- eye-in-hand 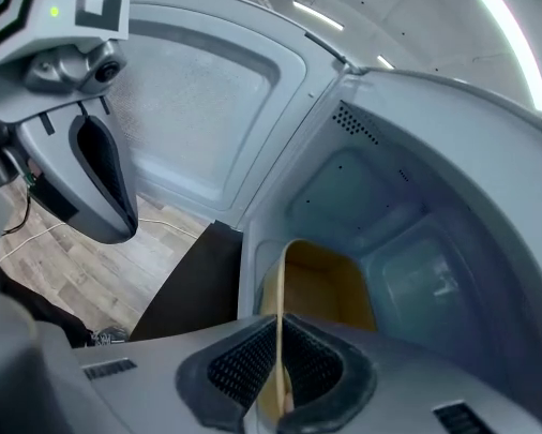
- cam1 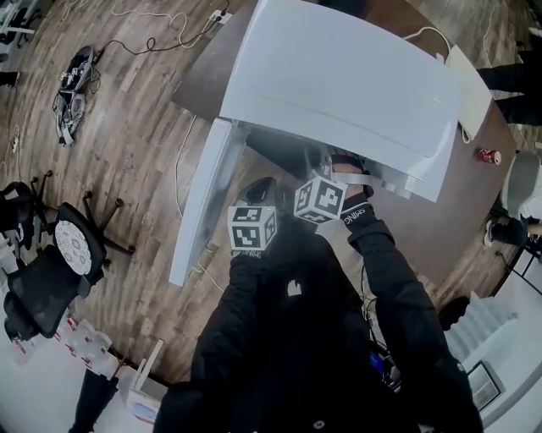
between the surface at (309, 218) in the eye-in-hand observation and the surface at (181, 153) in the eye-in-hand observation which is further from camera It's the surface at (309, 218) in the eye-in-hand observation.
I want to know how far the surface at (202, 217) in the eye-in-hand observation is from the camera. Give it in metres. That's 0.224 metres.
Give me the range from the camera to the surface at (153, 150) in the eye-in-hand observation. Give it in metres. That's 0.171 metres.
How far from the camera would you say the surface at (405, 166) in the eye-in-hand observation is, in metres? 0.155 metres.
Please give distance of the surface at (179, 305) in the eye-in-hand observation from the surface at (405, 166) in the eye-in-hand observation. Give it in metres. approx 0.307 metres
